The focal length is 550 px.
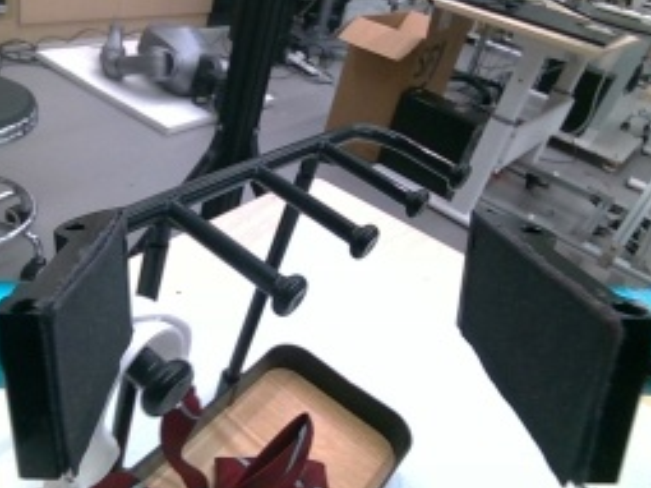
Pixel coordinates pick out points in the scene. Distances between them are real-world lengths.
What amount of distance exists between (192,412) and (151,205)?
0.082 meters

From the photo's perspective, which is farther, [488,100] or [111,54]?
[488,100]

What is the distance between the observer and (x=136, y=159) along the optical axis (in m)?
1.800

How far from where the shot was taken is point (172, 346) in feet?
0.420

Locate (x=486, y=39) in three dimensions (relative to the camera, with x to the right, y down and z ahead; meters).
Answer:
(1.095, -1.423, 3.982)

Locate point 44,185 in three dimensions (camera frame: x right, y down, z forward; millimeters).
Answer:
(-832, -173, 1529)

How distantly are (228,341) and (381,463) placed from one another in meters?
0.126

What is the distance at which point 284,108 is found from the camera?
2.560m

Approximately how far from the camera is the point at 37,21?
2362 mm

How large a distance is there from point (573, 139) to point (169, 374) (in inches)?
130.50

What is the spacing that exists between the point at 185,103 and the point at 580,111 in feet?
6.864

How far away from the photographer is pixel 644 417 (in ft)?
1.491

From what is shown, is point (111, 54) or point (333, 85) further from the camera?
point (333, 85)

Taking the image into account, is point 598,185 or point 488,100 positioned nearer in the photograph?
point 598,185

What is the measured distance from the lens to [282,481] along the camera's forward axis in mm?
240

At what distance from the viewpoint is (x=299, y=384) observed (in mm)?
356

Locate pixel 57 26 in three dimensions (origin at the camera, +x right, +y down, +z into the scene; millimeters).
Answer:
(-1288, -1047, 2457)

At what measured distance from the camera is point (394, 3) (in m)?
3.689

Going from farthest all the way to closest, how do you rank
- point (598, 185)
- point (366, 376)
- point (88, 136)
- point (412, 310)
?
point (598, 185)
point (88, 136)
point (412, 310)
point (366, 376)

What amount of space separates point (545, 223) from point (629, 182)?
0.920 m

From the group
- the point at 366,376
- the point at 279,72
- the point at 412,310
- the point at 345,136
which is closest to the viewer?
the point at 345,136

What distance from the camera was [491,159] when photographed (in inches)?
76.38

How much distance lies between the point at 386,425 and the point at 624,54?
130.72 inches
